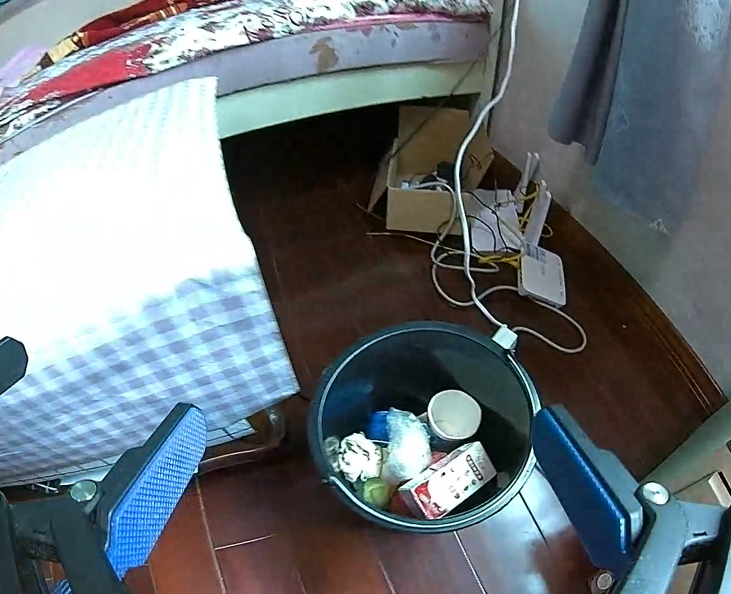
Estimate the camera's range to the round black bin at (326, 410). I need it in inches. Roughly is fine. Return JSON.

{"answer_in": 16}

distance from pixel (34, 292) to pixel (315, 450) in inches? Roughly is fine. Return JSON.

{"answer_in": 12}

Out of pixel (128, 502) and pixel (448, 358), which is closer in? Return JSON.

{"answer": "pixel (128, 502)"}

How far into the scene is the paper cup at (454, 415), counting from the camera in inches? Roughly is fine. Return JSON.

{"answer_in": 19}

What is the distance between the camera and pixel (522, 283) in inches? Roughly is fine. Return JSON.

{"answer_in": 30}

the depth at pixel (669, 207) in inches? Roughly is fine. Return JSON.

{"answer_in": 17}

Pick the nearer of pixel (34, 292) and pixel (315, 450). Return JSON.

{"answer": "pixel (34, 292)"}

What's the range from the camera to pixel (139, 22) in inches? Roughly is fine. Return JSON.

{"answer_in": 40}

